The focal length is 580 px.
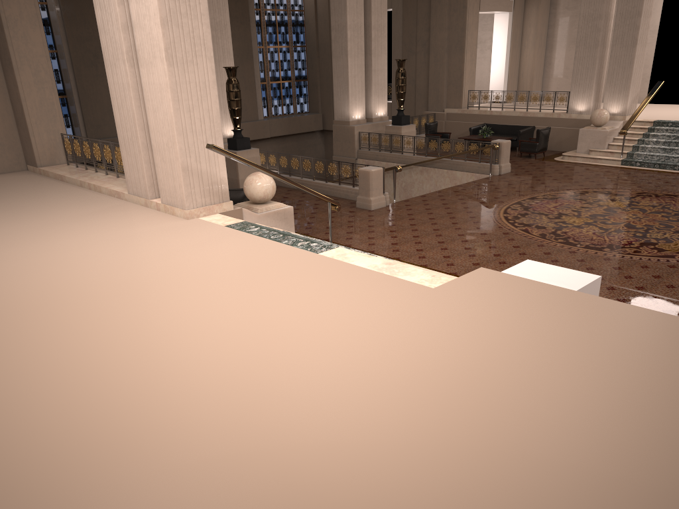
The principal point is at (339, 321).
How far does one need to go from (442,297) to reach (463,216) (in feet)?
22.0

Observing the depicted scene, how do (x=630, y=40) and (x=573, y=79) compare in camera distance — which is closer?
(x=630, y=40)

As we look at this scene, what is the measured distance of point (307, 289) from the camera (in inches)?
211

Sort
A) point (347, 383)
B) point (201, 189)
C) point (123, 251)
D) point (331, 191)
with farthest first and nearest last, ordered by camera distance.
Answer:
point (331, 191), point (201, 189), point (123, 251), point (347, 383)

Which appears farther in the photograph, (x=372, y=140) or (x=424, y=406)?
(x=372, y=140)

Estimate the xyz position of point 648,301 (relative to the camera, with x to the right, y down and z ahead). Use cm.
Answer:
(385, -25, 727)

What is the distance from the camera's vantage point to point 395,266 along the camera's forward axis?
5.87 m

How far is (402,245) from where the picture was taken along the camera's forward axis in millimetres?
9752

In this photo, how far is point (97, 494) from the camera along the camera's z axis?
2.89 m

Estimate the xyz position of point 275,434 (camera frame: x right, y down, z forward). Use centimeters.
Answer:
(-36, 64, 330)

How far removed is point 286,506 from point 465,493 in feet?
2.82

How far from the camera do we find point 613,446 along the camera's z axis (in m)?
3.10

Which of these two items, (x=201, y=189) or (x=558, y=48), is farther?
(x=558, y=48)

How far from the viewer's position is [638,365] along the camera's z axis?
3874mm

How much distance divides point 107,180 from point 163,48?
369cm

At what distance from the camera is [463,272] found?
8448 mm

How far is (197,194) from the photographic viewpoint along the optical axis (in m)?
7.89

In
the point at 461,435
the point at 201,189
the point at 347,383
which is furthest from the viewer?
the point at 201,189

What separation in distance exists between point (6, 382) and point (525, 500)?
339 centimetres

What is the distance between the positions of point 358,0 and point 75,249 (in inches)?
542

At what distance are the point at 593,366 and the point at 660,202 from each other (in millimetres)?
9710

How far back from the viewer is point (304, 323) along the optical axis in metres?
4.67

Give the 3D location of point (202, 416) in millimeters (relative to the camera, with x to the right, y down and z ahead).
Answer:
(-820, 569, 3497)
